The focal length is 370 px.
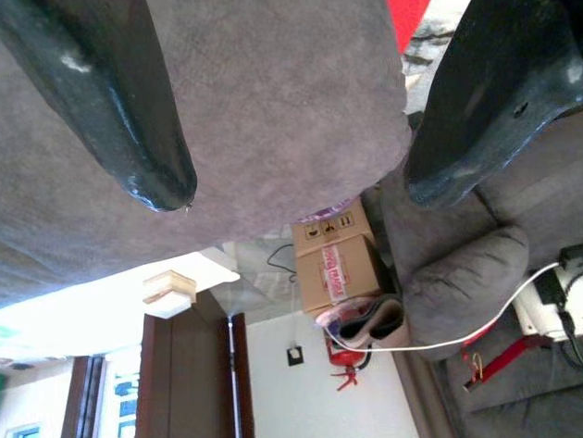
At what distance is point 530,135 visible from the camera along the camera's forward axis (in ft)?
0.21

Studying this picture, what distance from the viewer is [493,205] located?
2.731 ft

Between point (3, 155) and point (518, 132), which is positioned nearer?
point (518, 132)

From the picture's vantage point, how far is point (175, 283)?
0.89 meters

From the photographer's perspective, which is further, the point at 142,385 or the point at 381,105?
the point at 142,385

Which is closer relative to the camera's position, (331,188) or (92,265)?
(331,188)

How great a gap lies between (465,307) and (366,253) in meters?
0.33

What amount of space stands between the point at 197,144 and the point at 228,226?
104 millimetres

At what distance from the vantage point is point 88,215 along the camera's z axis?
344 mm

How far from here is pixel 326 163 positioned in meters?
0.33

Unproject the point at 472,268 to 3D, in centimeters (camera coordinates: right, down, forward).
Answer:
(37.5, 10.2, 75.4)

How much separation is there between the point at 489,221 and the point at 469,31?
0.86m

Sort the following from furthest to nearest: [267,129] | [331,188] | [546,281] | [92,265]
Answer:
[546,281] → [92,265] → [331,188] → [267,129]

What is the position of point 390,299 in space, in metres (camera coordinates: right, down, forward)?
(0.251, 0.204, 0.924)

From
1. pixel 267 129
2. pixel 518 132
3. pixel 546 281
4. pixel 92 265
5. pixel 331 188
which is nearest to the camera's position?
pixel 518 132

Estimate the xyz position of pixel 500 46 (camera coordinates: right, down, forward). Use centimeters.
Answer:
(3.6, -3.0, 6.2)

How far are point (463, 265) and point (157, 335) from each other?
85.7 centimetres

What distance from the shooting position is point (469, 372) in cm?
110.6

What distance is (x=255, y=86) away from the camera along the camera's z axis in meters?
0.28

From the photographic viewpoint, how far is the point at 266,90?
0.908ft

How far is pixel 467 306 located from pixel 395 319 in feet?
0.72

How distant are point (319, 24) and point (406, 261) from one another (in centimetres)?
67.2

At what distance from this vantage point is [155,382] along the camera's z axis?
1.01 meters
